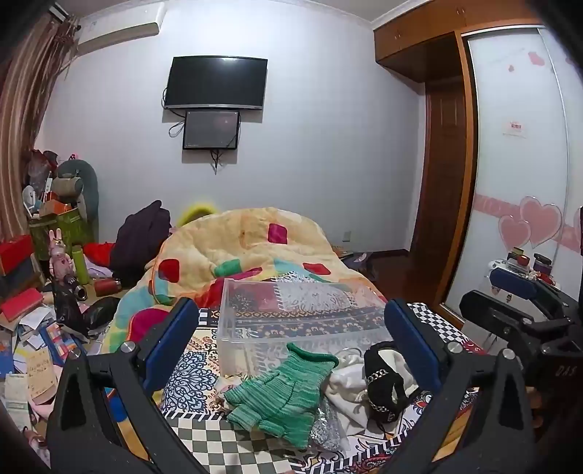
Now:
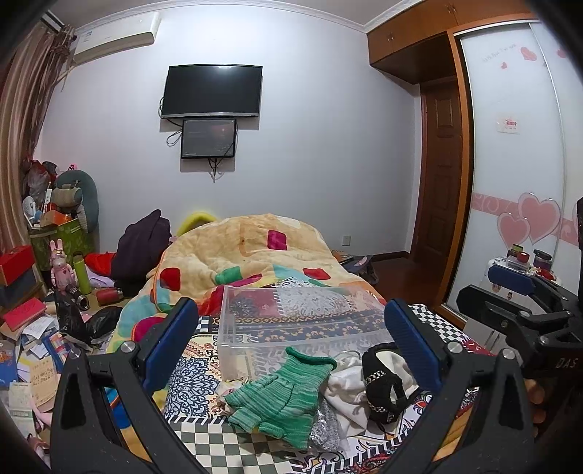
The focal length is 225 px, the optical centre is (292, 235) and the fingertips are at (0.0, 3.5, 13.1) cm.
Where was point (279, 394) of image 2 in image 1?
[280, 391]
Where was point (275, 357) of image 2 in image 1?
[274, 353]
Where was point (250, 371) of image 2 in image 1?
[249, 366]
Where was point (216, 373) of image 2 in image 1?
[215, 368]
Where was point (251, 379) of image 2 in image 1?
[251, 375]
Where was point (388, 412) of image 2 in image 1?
[390, 412]
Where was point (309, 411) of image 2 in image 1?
[310, 409]
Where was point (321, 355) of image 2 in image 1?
[323, 352]
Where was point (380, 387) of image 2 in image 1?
[382, 385]
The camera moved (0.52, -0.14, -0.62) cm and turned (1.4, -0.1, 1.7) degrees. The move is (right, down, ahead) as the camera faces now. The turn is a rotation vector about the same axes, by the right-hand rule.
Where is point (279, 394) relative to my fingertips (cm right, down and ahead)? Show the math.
Same point in image 1: (280, 391)
Lens distortion: too large to triangulate
Depth by eye ~ 16.4 cm
Right of the camera ~ -1.2 cm
Down from the camera ~ 14.2 cm
From the fingertips = (right, down, depth) - fingertips = (-1.2, 14.2, 16.4) - (0.0, 3.5, 13.1) = (-1.2, 10.7, 3.3) cm
Is that point where the fingertips would close? no
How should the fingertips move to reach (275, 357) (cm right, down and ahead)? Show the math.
Same point in image 1: (274, 353)
Lens distortion: too large to triangulate
Depth by eye ~ 23.7 cm
Right of the camera ~ -2.0 cm
Down from the camera ~ 14.4 cm
From the fingertips = (right, down, depth) - fingertips = (-2.0, 14.4, 23.7) - (0.0, 3.5, 13.1) = (-2.0, 10.9, 10.6) cm
Is that point where the fingertips would close? no
